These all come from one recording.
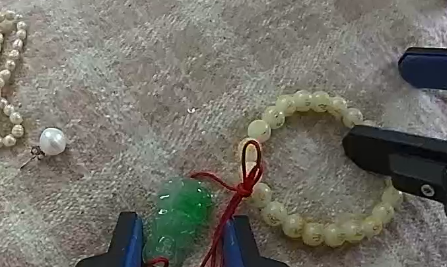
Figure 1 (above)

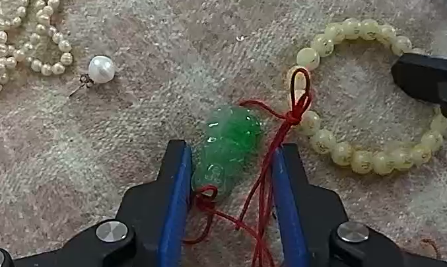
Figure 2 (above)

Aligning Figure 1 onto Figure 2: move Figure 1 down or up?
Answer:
up
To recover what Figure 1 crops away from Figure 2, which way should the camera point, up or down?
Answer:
down
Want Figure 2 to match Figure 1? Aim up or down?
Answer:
up
